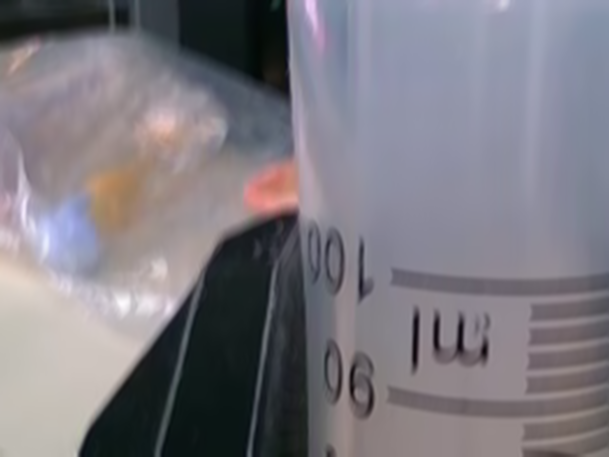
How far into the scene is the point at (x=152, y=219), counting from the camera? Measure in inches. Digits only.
19.5
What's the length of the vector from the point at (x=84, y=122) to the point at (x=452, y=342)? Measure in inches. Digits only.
20.4
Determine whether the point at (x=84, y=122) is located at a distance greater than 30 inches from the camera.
No.
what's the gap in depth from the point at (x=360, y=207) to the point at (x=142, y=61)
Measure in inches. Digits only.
20.7
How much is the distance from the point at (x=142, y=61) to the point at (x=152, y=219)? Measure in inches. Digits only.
5.9
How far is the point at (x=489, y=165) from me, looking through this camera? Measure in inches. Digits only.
2.8
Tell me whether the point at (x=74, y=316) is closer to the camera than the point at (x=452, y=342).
No.
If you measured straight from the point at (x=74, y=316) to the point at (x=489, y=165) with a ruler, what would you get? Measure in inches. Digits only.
15.4
